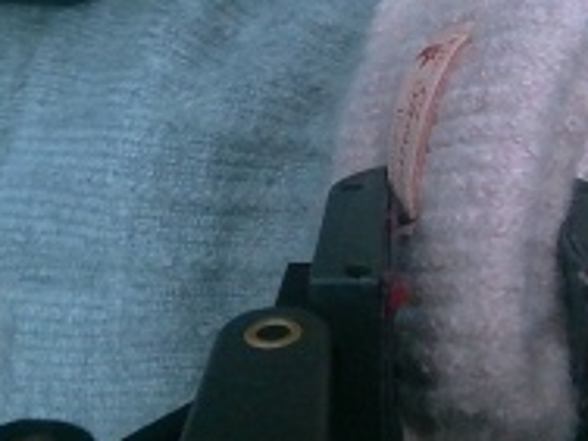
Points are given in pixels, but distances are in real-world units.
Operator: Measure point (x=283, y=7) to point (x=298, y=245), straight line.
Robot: 4.9 centimeters
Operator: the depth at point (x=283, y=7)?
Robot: 13.3 centimeters
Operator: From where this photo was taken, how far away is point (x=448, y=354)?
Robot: 8.3 centimeters
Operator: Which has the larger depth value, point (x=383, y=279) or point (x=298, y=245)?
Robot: point (x=298, y=245)
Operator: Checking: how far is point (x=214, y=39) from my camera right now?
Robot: 12.6 centimeters
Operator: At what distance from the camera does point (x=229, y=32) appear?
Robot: 12.8 centimeters
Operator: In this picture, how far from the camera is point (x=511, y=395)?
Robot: 8.0 centimeters
